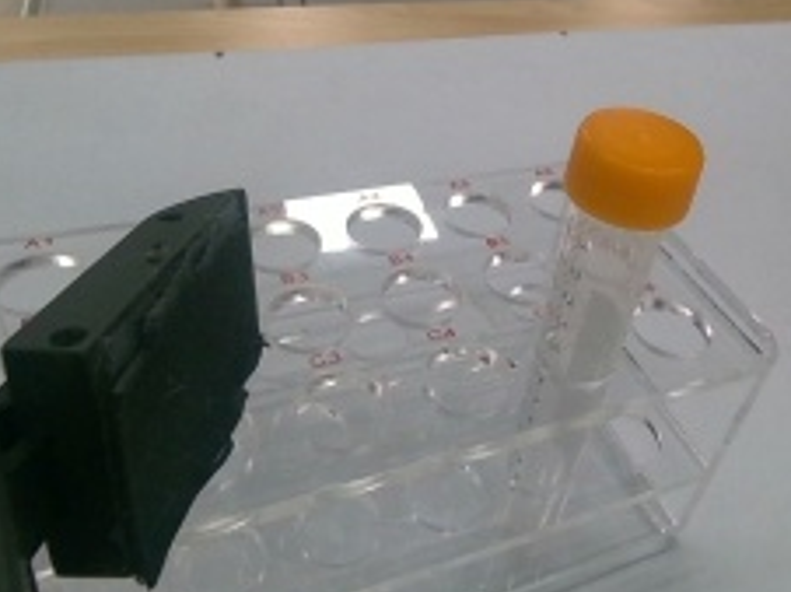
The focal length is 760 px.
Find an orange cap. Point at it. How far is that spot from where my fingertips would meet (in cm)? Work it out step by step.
Where the fingertips would meet: at (536, 270), depth: about 11.4 cm
Orange cap: at (635, 166), depth: about 11.7 cm
Forward = object depth - fingertip depth = 11.7 - 11.4 = 0.3 cm
Right of the fingertips: about 1.6 cm
Down from the fingertips: about -1.6 cm
Total distance = sqrt(forward^2 + right^2 + down^2) = sqrt(0.3^2 + 1.6^2 + (-1.6)^2) = 2.3 cm
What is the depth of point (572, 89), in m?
0.401
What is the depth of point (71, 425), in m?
0.064
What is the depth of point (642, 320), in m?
0.170
